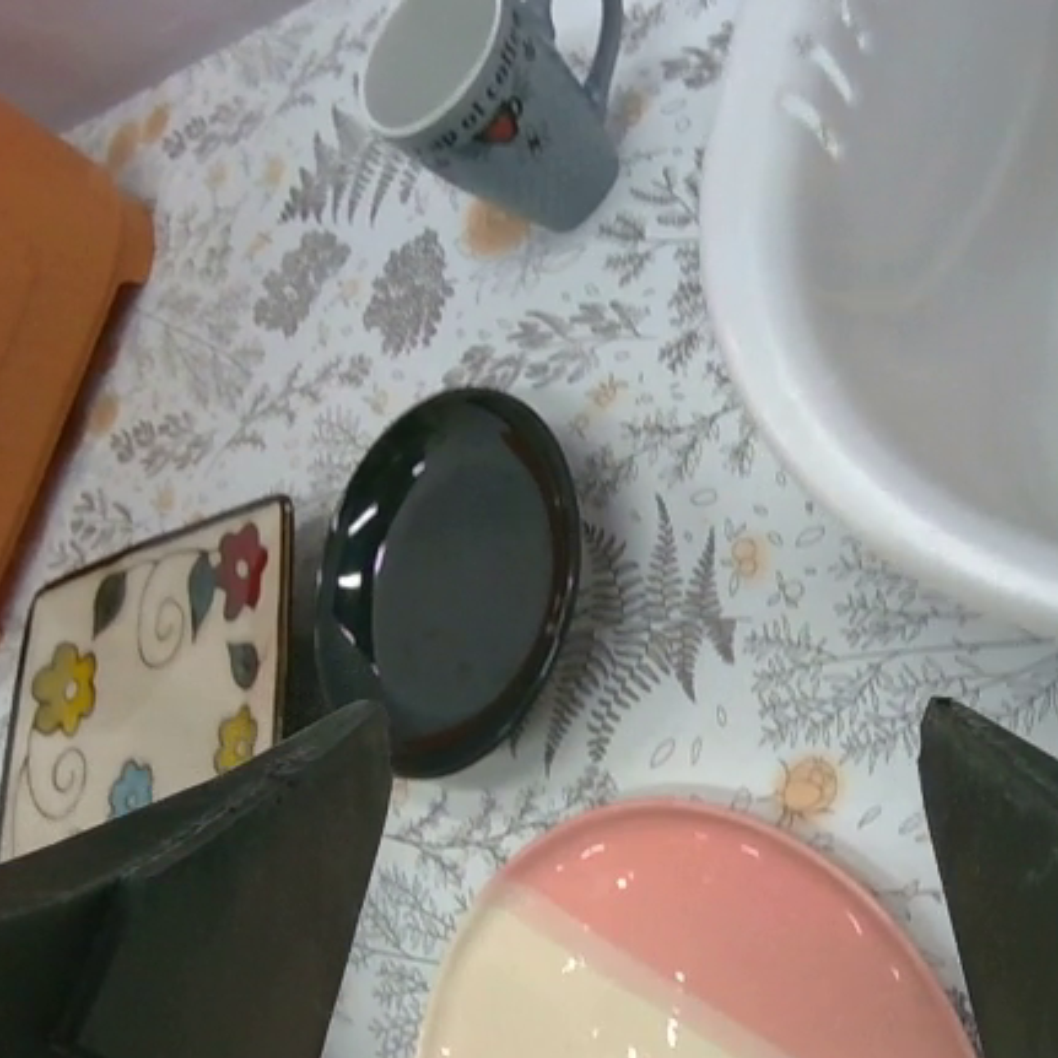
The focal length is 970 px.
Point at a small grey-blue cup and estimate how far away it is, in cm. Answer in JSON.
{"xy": [470, 84], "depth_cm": 32.2}
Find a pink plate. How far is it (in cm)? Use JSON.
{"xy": [676, 995], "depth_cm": 31.6}
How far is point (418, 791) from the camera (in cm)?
39.3
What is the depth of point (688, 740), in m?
0.332
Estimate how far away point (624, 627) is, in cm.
35.4
